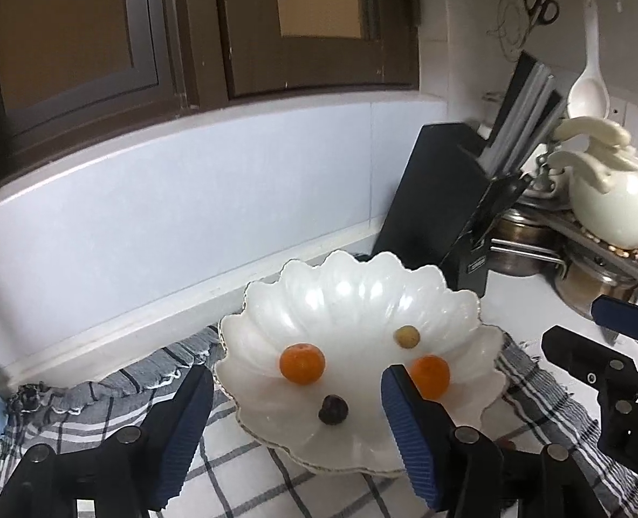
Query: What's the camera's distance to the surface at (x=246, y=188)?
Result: around 378 millimetres
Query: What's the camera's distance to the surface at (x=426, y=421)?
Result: around 80 millimetres
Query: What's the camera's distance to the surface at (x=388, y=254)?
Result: around 417 millimetres
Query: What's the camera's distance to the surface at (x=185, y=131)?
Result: around 307 millimetres
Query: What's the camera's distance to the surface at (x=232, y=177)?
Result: around 362 millimetres
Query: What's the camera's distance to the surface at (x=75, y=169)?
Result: around 254 millimetres
